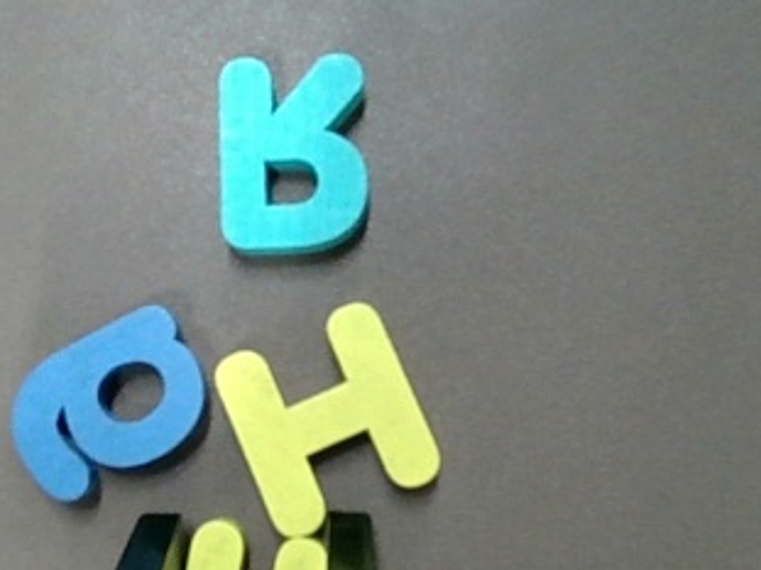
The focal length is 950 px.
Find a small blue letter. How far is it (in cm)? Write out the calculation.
Position in the image: (294, 138)
Opposite edges: (294, 89), (294, 253)
Size in the image = 253 - 89 = 164 px
Real size ≈ 2.9 cm
Depth = focal length * real size / size in the image = 950 * 2.9 / 164 = 16.8 cm
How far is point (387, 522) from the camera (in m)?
0.160
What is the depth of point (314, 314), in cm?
16.7
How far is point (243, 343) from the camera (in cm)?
16.6
